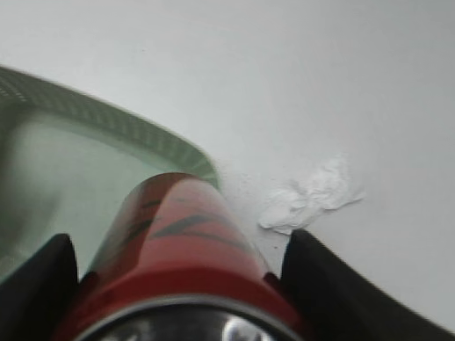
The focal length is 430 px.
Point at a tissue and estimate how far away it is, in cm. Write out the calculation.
Pixel: (334, 185)
Endpoints: (258, 222), (354, 174)
Size in pixels = sqrt((354 - 258)^2 + (222 - 174)^2) = 107 px
Physical size ≈ 9.9 cm
Depth = focal length * physical size / size in pixels = 430 * 9.9 / 107 = 39.8 cm
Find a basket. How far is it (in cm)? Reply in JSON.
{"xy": [50, 158], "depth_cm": 39.6}
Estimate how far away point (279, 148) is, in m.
0.405
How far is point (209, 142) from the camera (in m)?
0.403
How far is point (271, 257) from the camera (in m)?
0.396
